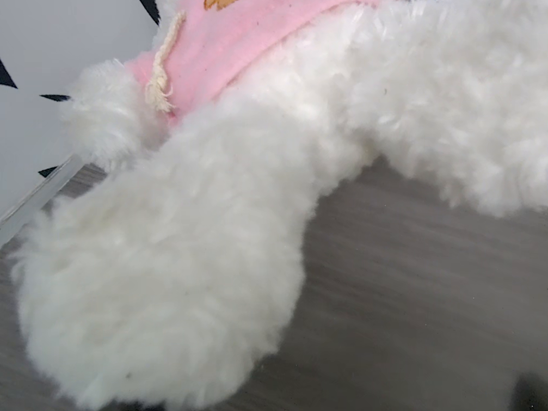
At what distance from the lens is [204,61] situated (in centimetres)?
15.4

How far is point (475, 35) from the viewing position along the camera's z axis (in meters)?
0.078

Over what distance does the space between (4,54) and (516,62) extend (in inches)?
11.83

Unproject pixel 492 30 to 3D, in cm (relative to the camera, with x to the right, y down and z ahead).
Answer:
(5.0, -3.7, 7.5)

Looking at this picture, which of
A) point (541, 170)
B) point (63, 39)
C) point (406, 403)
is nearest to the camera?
point (541, 170)

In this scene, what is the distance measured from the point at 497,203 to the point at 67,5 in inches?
12.60

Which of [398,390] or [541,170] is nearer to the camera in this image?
[541,170]

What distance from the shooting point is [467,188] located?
84 millimetres

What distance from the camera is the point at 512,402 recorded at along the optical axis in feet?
0.452

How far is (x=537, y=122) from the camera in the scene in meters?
0.071

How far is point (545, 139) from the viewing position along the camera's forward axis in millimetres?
71

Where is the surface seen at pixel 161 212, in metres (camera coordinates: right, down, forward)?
(-0.024, 0.001, 0.088)

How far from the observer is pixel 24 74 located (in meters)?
0.277

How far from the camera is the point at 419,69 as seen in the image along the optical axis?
0.090m

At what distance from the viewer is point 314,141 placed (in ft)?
0.423

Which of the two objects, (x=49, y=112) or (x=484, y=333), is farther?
(x=49, y=112)

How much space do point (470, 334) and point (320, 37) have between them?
134 millimetres

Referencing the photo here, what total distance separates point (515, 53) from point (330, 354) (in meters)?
0.125

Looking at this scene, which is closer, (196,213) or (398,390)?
(196,213)

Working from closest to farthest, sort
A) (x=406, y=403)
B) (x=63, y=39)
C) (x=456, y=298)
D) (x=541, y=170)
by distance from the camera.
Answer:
(x=541, y=170) → (x=406, y=403) → (x=456, y=298) → (x=63, y=39)

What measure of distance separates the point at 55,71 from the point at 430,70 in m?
0.294

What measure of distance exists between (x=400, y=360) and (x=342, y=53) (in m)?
0.118

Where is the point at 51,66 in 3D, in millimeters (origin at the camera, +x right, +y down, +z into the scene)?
(-159, -96, 293)
